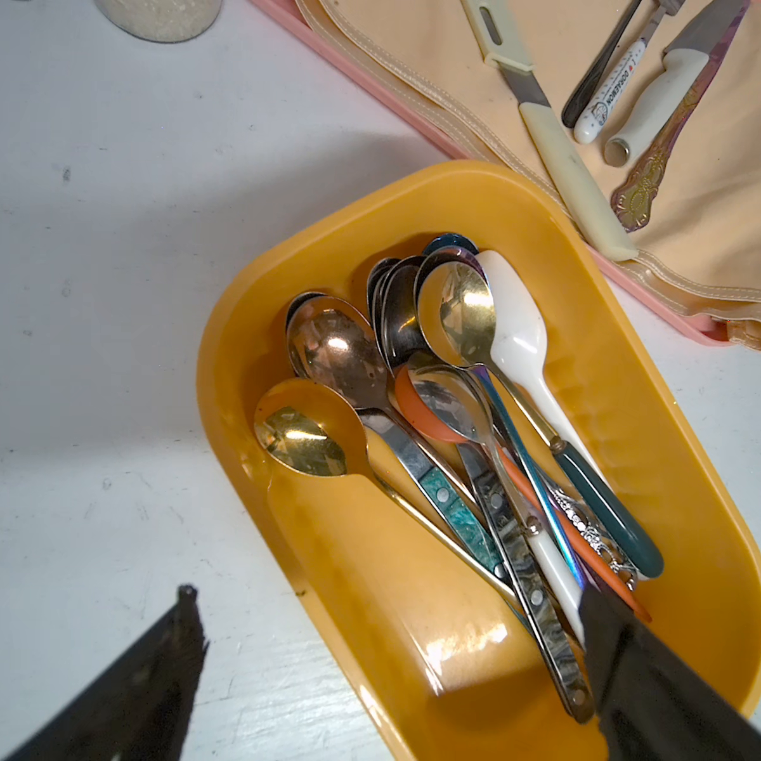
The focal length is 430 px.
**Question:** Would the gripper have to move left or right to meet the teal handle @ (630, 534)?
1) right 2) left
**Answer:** 1)

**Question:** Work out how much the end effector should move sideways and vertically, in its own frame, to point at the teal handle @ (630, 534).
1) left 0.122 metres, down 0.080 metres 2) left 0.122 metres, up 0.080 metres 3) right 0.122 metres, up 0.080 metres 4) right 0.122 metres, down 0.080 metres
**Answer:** 4)

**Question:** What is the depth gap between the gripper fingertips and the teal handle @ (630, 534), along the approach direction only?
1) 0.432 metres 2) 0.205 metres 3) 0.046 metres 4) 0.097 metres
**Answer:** 4)

